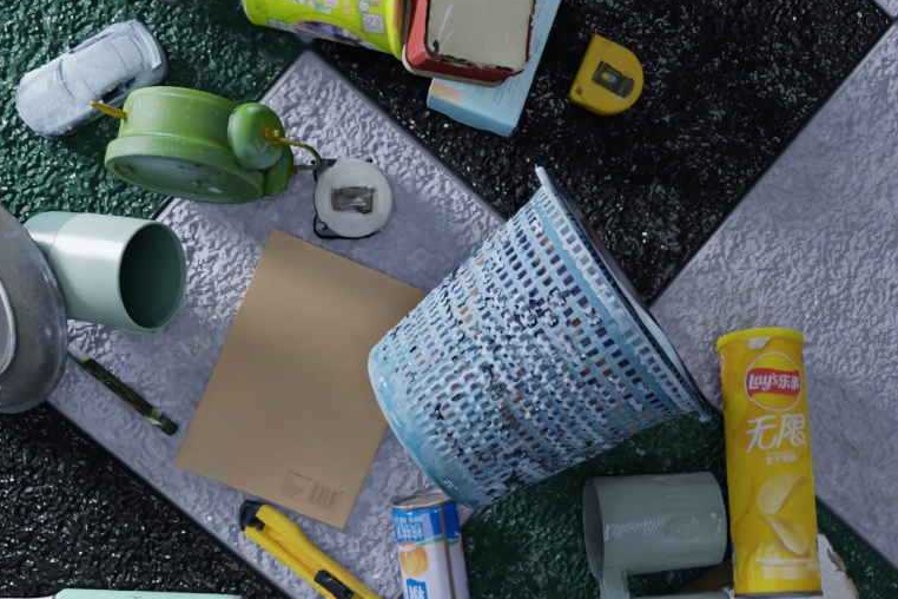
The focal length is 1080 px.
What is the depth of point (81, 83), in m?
0.825
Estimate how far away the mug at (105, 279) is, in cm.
82.7
